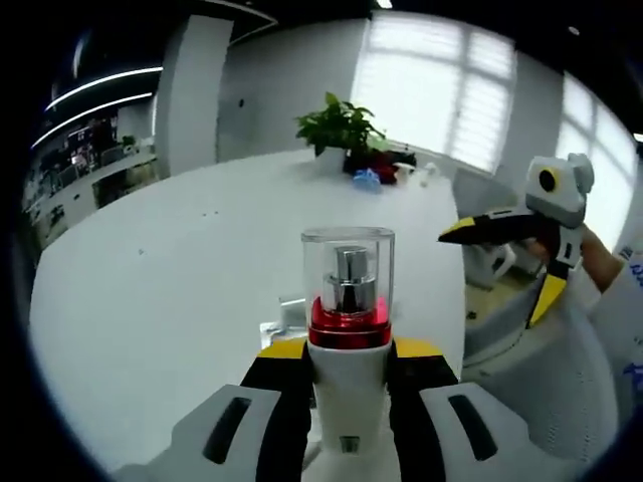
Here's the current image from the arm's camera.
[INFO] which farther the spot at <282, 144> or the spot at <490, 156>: The spot at <282, 144>
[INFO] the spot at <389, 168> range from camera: 88.8 cm
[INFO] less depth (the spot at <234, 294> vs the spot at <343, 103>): The spot at <234, 294>
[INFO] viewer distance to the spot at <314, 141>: 80.9 cm
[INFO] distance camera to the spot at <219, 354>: 19.3 cm
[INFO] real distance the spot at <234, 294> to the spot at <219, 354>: 10.1 cm
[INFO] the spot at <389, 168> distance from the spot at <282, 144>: 201.5 cm
